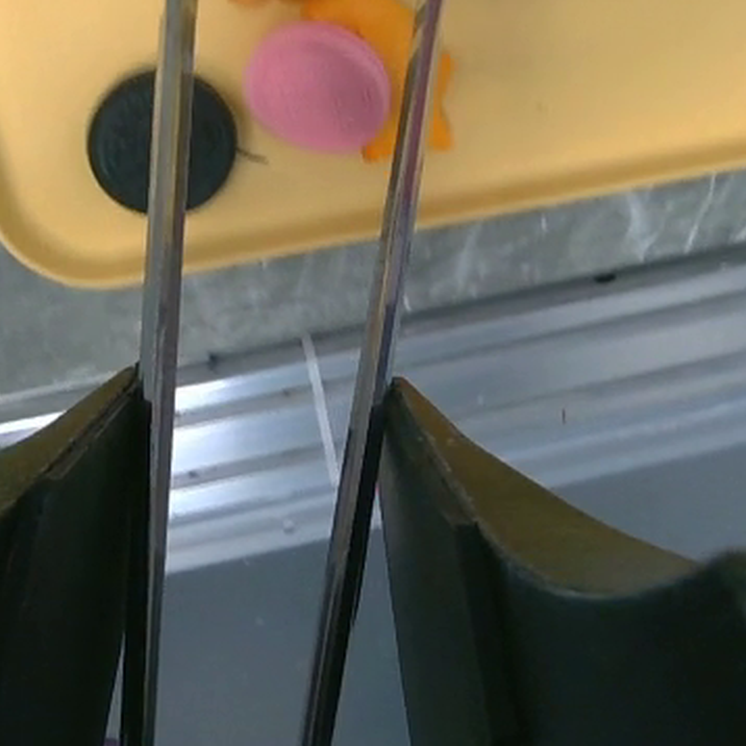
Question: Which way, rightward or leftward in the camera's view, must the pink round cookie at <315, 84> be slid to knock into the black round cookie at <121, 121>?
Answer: leftward

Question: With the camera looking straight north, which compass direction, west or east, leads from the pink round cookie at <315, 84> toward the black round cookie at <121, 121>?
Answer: west

